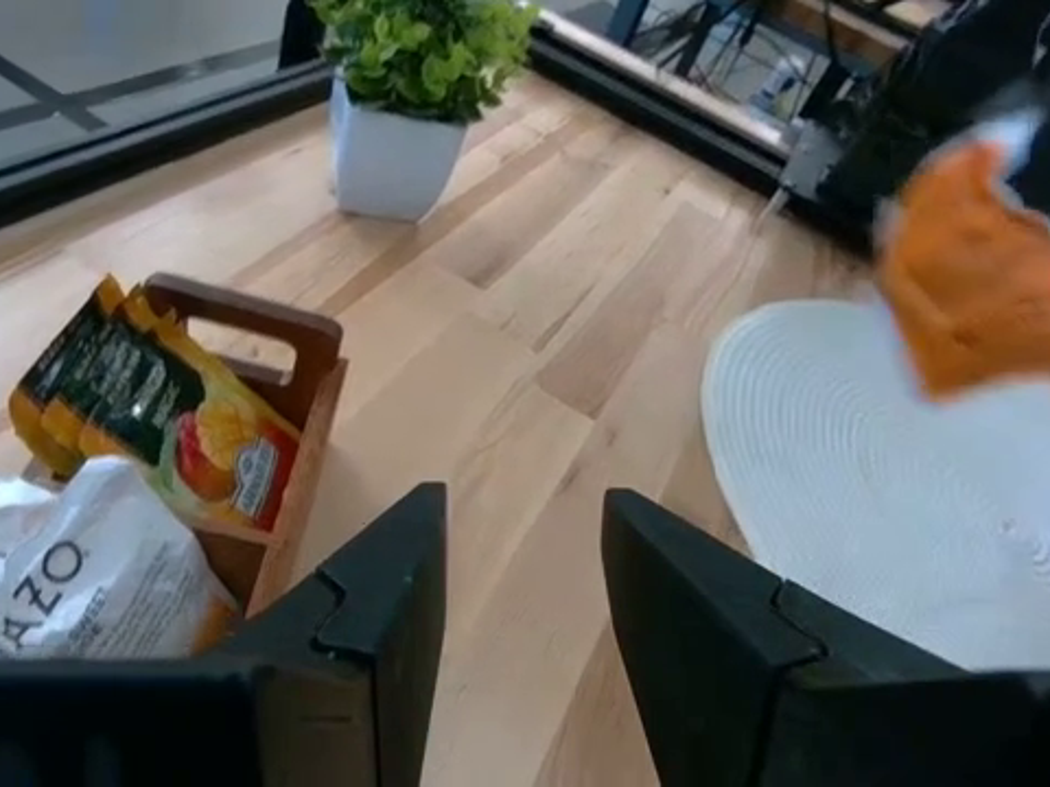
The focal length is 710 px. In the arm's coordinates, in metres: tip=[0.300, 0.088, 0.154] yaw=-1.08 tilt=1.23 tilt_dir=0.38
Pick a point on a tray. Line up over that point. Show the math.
Tray: pixel (248, 372)
Spot straight below the gripper: below the picture
Gap right in the picture ≈ -0.068 m
Gap up in the picture ≈ 0.141 m
Picture right, in the arm's axes = (cos(yaw), sin(yaw)) = (cos(-1.08), sin(-1.08)) = (0.471, -0.882)
Picture up, in the arm's axes = (-sin(yaw), cos(yaw)) = (0.882, 0.471)
Move = gap right × picture right + gap up × picture up = -0.068 × (0.471, -0.882) + 0.141 × (0.882, 0.471) = (0.092, 0.126) m
New position = tip + move = (0.300, 0.088) + (0.092, 0.126) = (0.392, 0.214) m
Distance to move = √(0.092² + 0.126²) = 0.156 m
Lined up to begin with (within 0.02 m)? 0.156 ≥ 0.02, so no
